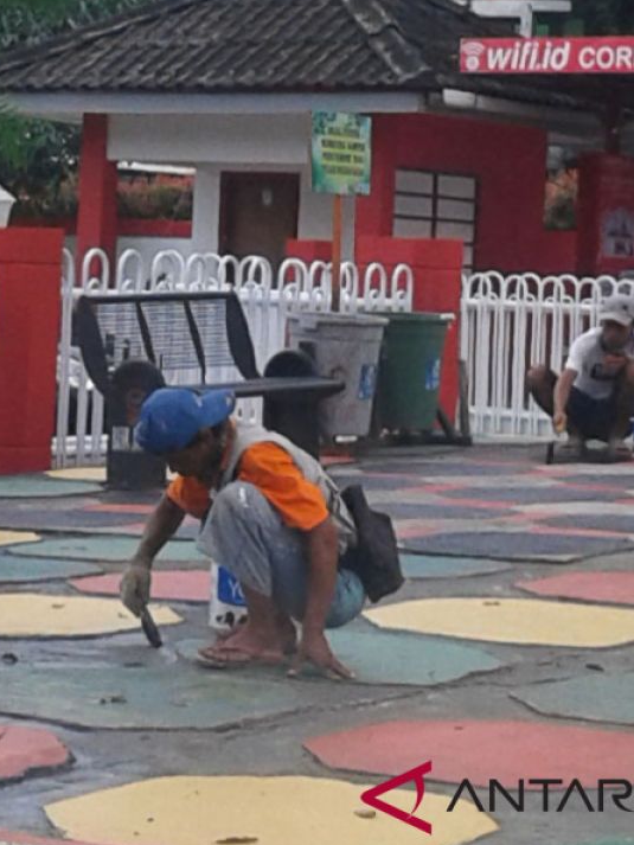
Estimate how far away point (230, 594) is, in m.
7.949
